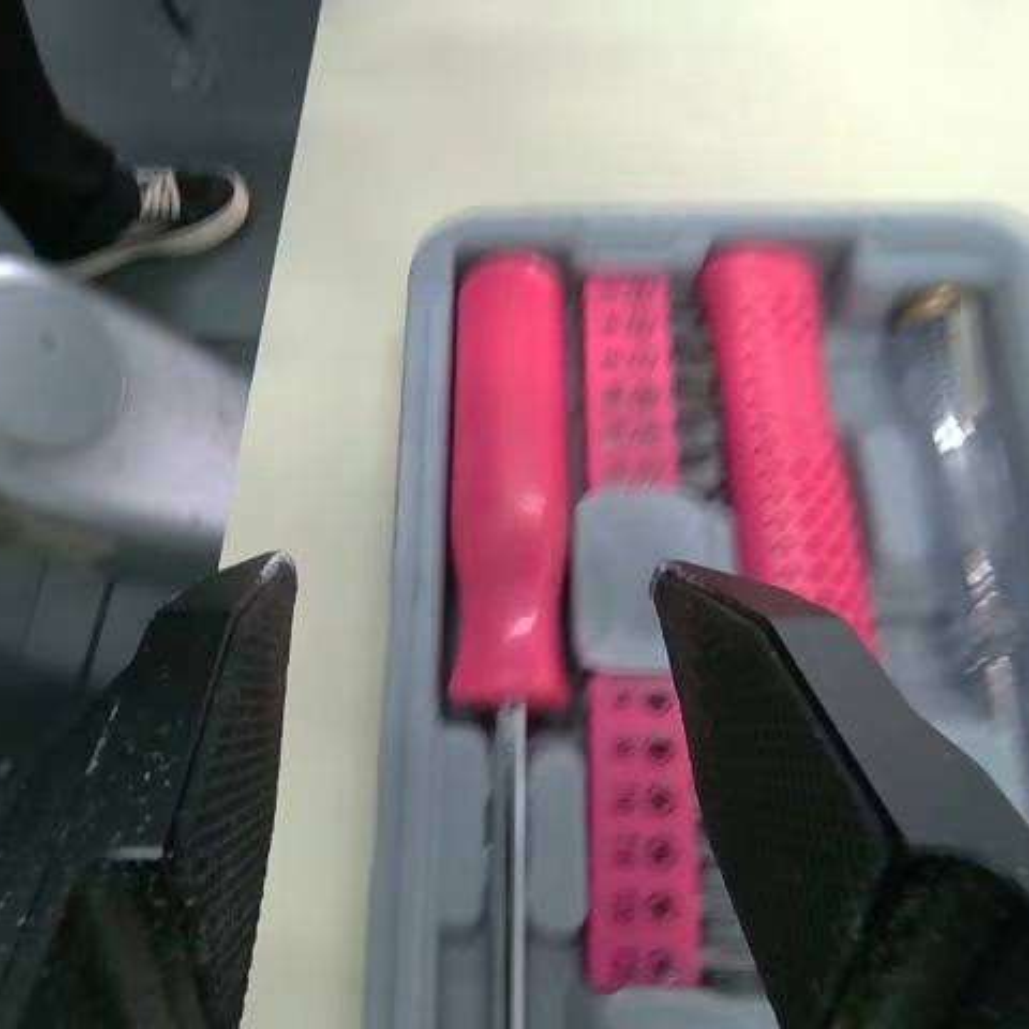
Can you tell whether the screwdriver handle is broader than 5 centimetres? Reply YES or NO. Answer: NO.
Range to the screwdriver handle? Answer: 14.9 centimetres.
